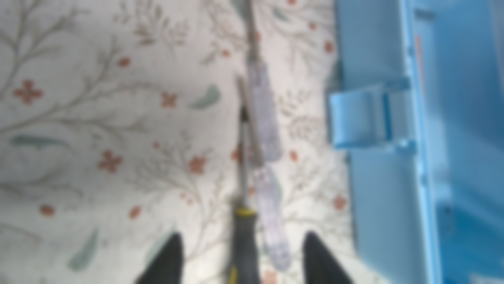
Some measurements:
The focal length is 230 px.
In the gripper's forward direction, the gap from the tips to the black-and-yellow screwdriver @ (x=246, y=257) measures 1.6 inches.
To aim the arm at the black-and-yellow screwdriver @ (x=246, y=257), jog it 0.1 inches to the right and 2.6 inches down.
